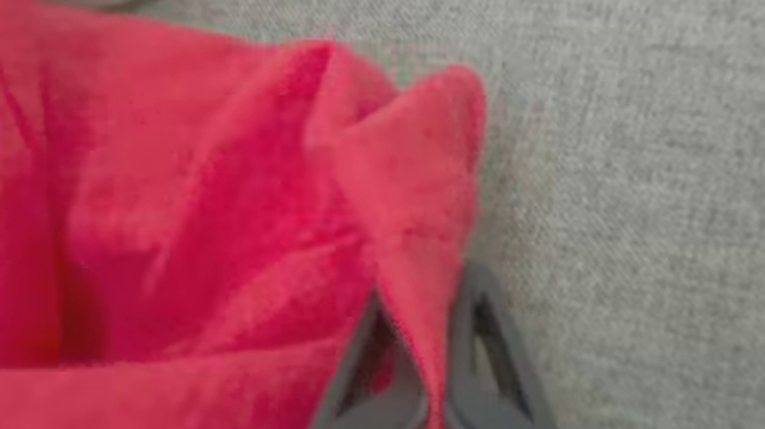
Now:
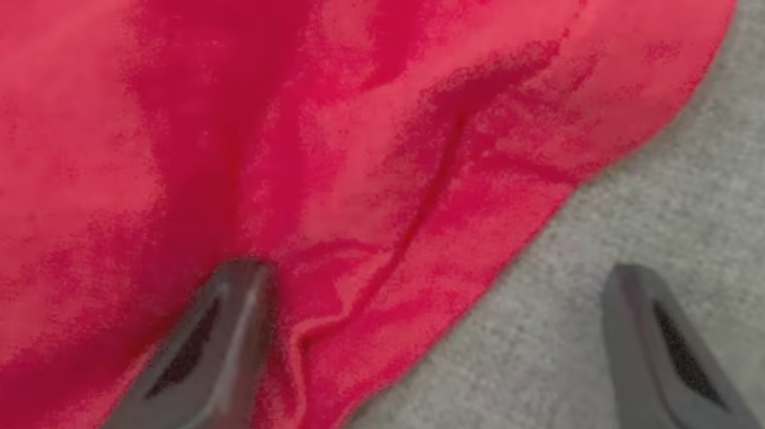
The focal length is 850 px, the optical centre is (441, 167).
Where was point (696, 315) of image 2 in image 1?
[492, 260]
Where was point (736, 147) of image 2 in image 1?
[517, 133]
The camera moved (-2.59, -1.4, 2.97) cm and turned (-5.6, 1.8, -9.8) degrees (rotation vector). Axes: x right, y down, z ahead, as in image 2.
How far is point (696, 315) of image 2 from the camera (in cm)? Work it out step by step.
In image 1: (492, 260)
Lens distortion: small
Without the rotation = (492, 260) rotated by (5.6, -1.8, 9.8) degrees = (456, 182)
Disparity in x = 456 - 696 = -240 px
Pixels from centre = 456 - 441 = 15 px
Depth = (focal length * move right - pixels from centre * move ahead) / disparity = (850 * (-2.59) - 15 * 2.97) / (-240) = (-2201.5 - 44.55) / (-240) = -2246.05 / (-240) = 9.4 cm
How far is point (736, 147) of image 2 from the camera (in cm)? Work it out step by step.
In image 1: (517, 133)
Lens distortion: small
Without the rotation = (517, 133) rotated by (5.6, -1.8, 9.8) degrees = (503, 61)
Disparity in x = 503 - 736 = -233 px
Pixels from centre = 503 - 441 = 62 px
Depth = (focal length * move right - pixels from centre * move ahead) / disparity = (850 * (-2.59) - 62 * 2.97) / (-233) = (-2201.5 - 184.14) / (-233) = -2385.64 / (-233) = 10.2 cm
